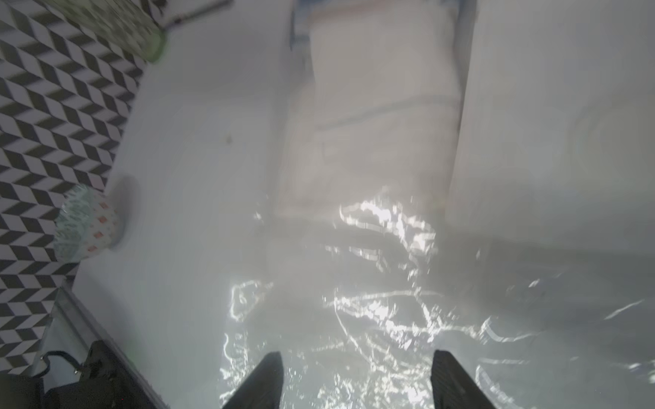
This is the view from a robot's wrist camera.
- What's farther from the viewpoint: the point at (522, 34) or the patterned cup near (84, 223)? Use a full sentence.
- Looking at the point at (522, 34) and the patterned cup near (84, 223), the one further back is the patterned cup near (84, 223).
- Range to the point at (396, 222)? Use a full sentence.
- The point at (396, 222) lies at roughly 7.6 in from the camera.
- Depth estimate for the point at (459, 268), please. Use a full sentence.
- The camera is separated from the point at (459, 268) by 6.7 in.
